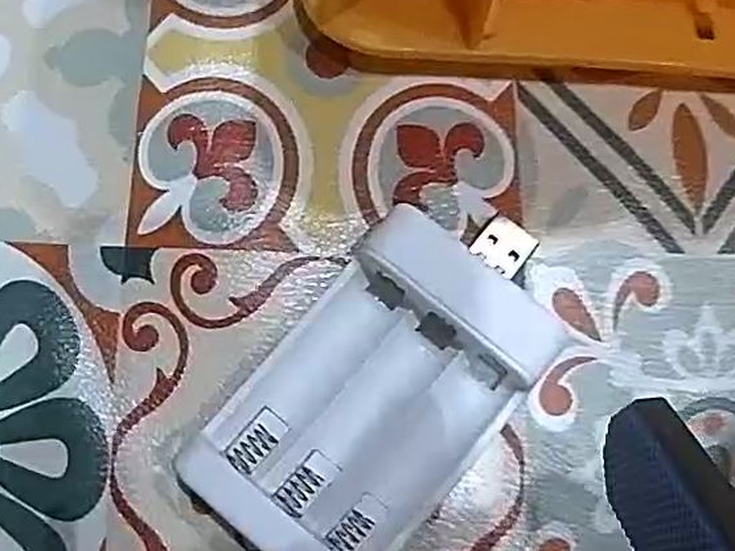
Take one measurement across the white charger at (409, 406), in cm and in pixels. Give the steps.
True size ≈ 4.6 cm
Endpoints: (307, 316), (470, 461)
Size in pixels = √((470 - 307)² + (461 - 316)²) = 218 px
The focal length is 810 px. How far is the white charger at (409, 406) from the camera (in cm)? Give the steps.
Depth = focal length · true size / size in pixels = 810 · 4.6 / 218 = 17.1 cm
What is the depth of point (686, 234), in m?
0.181
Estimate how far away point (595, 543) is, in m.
0.159
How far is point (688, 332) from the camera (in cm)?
17.3
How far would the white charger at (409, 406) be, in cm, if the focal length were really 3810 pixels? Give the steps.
Depth = focal length · true size / size in pixels = 3810 · 4.6 / 218 = 80.4 cm
